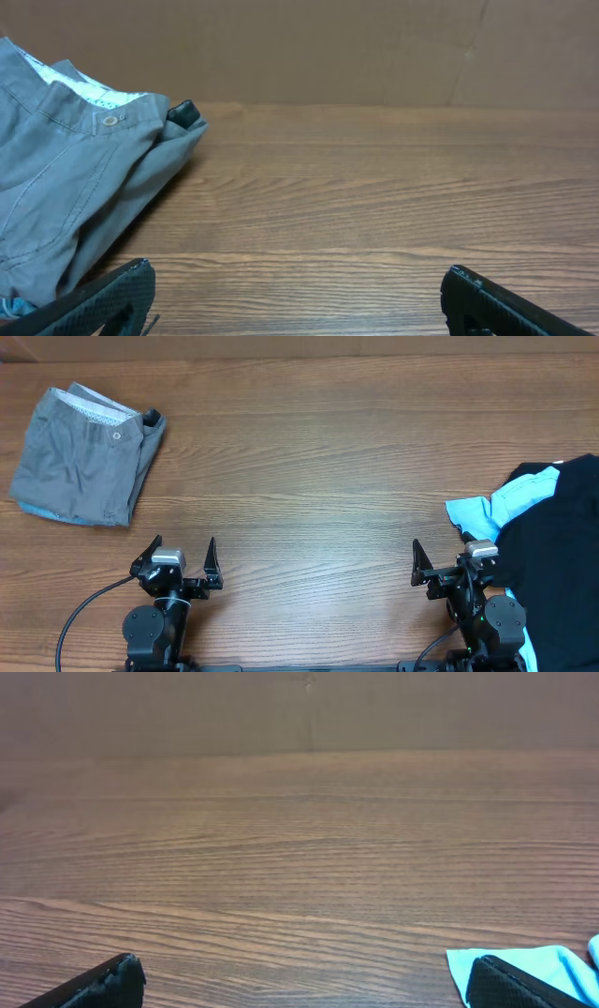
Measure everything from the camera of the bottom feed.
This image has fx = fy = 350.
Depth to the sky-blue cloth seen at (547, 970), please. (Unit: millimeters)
245 millimeters

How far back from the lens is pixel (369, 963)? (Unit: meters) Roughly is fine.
0.27 meters

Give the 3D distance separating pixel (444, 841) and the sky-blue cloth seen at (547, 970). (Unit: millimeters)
165 millimeters

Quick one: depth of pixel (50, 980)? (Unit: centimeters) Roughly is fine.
29 centimeters

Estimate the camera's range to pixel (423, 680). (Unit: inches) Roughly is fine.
20 inches

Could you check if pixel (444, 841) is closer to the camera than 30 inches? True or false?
True

